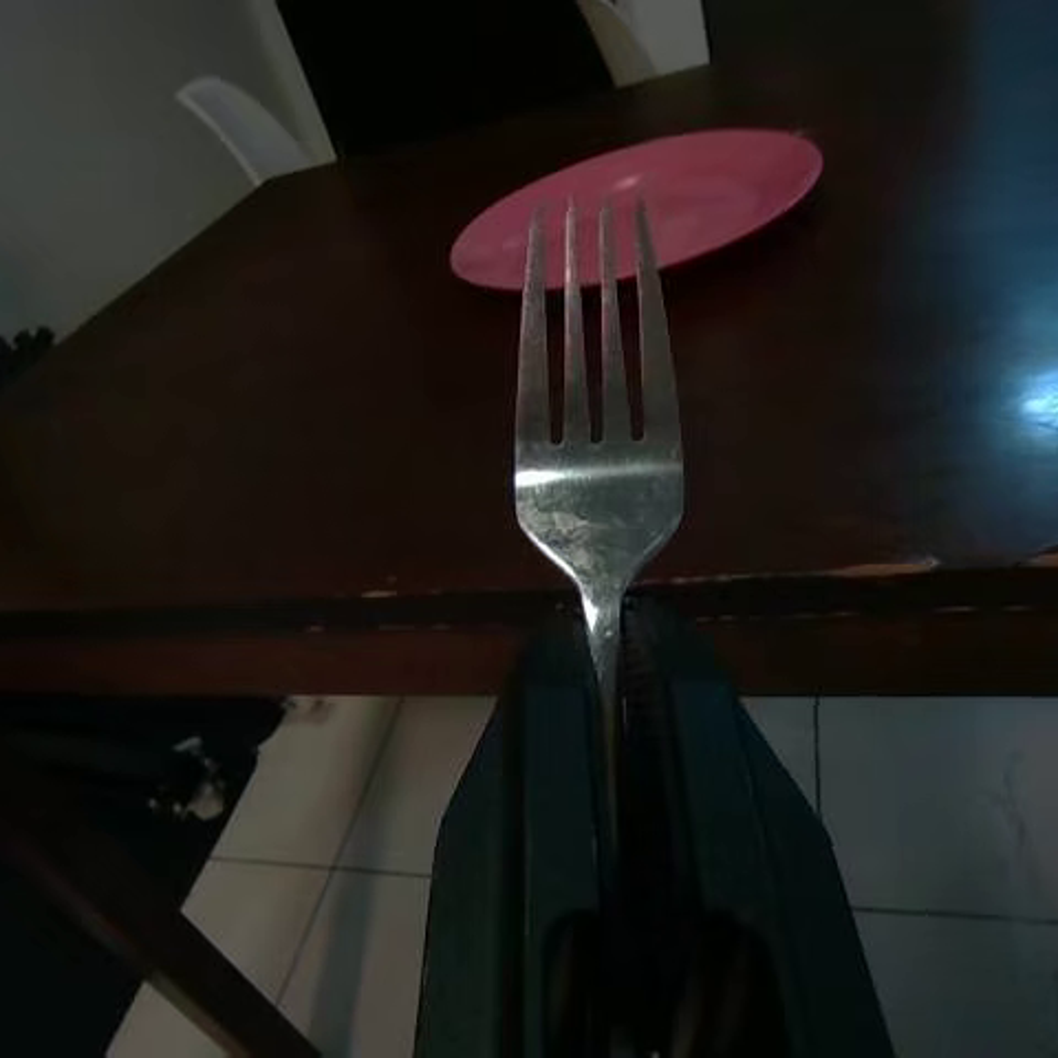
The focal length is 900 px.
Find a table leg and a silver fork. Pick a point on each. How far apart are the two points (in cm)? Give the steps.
Table leg: pixel (181, 975), depth ~ 70.5 cm
Silver fork: pixel (598, 501), depth ~ 11.8 cm
Difference across the image ~ 44.7 cm
Depth difference = 70.5 - 11.8 = 58.7 cm
Total distance = sqrt(difference across the image**2 + depth difference**2) = sqrt(44.7**2 + 58.7**2) = 73.8 cm
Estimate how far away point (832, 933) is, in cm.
6.6
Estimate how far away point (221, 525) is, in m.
0.37
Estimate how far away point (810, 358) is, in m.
0.32
